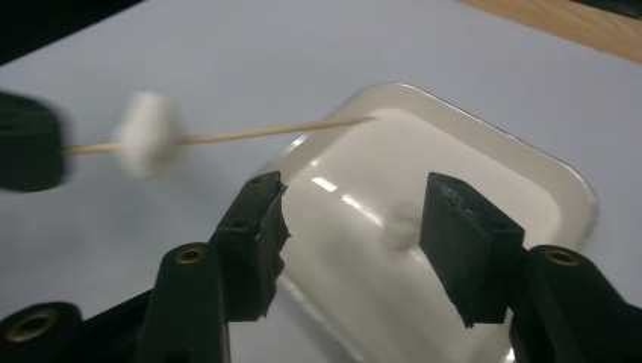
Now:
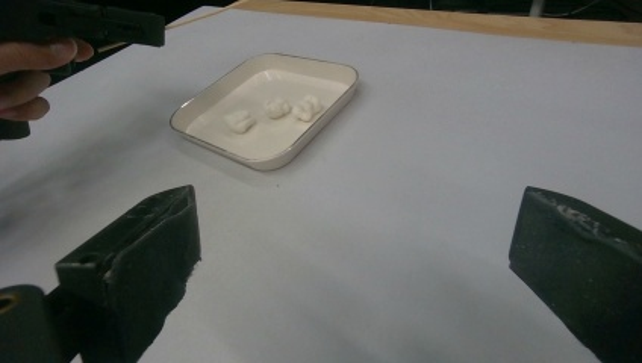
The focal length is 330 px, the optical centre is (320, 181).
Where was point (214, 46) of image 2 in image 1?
[296, 24]
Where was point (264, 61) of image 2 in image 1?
[390, 94]
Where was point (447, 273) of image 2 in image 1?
out of view
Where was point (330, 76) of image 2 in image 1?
[517, 166]
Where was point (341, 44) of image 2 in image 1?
[515, 80]
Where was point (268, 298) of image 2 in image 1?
out of view
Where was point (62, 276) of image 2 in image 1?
on the gripper
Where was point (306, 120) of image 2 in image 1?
hidden
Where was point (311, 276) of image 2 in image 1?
out of view
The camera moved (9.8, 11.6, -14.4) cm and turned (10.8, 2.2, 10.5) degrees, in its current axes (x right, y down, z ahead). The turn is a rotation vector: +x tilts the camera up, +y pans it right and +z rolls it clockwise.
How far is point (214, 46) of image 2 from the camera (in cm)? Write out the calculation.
Same point in image 1: (296, 24)
Lens distortion: small
Corrected for the turn = (296, 24) rotated by (-10.8, -2.2, -10.5) degrees = (264, 101)
Disparity in y = 101 − 46 = 55 px
Pixels from centre = 101 − 181 = -80 px
Depth = (focal length × move down − pixels from centre × move ahead) ÷ disparity = (330 × 11.6 − (-80) × (-14.4)) ÷ 55 = (3828 − 1152) ÷ 55 = 2676 ÷ 55 = 48.7 cm
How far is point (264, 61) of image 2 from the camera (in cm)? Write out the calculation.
Same point in image 1: (390, 94)
Lens distortion: small
Corrected for the turn = (390, 94) rotated by (-10.8, -2.2, -10.5) degrees = (364, 149)
Disparity in x = 364 − 264 = 100 px
Pixels from centre = 364 − 320 = 44 px
Depth = (focal length × move right − pixels from centre × move ahead) ÷ disparity = (330 × 9.8 − 44 × (-14.4)) ÷ 100 = (3234 − (-633.6)) ÷ 100 = 3867.6 ÷ 100 = 38.7 cm
